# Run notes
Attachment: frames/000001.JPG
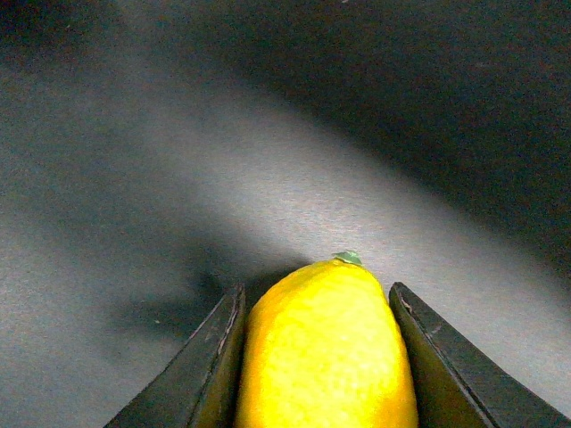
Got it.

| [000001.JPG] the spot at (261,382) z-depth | 75 mm |
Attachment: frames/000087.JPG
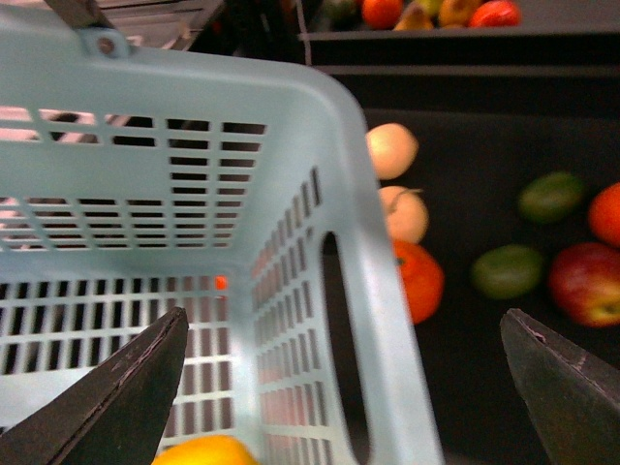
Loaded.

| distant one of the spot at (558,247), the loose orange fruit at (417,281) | the spot at (558,247) |
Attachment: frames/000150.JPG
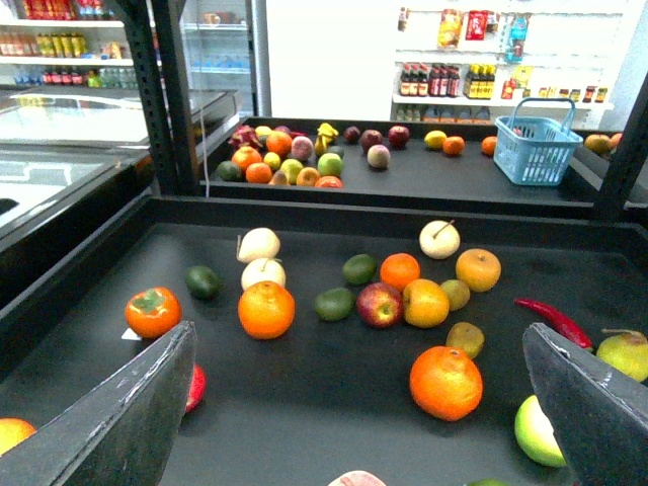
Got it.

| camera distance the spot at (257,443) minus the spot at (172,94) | -414 mm |
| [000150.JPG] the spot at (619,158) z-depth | 887 mm |
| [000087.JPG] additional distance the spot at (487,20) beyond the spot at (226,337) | 355 mm |
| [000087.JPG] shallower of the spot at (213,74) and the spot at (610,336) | the spot at (213,74) |
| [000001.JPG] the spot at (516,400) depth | 60 mm |
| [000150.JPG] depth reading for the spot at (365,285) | 827 mm |
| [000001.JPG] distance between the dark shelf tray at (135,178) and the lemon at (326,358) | 94 mm |
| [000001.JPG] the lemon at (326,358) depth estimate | 74 mm |
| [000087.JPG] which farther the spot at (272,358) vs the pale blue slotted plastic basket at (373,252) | the spot at (272,358) |
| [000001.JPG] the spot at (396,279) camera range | 132 mm |
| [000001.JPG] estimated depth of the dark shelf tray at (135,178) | 128 mm |
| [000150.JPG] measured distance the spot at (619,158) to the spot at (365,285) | 638 mm |
